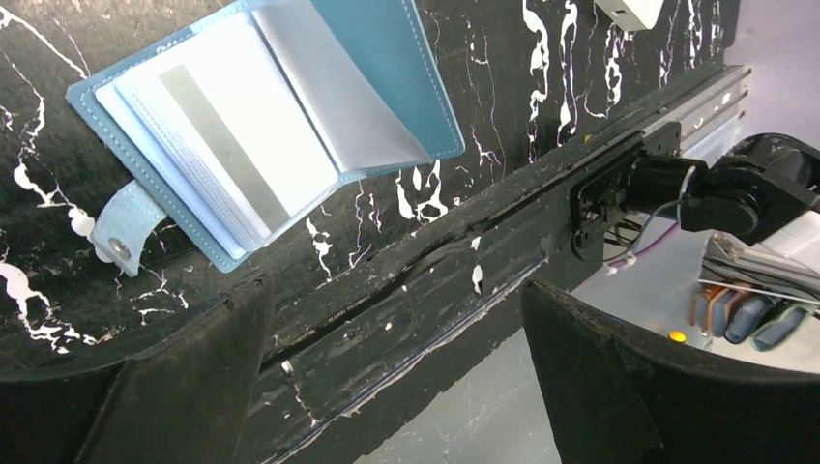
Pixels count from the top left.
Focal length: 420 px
what's the forward distance to the spot at pixel (227, 145) from the fingertips along the gripper's axis
(in cm) Round it. Just the number.
7

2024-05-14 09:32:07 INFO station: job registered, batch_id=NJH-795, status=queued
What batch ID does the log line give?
The batch ID in the log line is NJH-795.

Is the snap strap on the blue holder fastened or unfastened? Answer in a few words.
Unfastened

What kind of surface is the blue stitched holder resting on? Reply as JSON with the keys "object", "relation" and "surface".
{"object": "blue stitched holder", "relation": "on", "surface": "black marble-patterned tabletop with white veins"}

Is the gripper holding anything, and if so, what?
No, the gripper's dark jaws are apart with nothing held between them.

Does the end effector need a leftward or rightward shift to align with the spot at pixel (227, 145)?
left

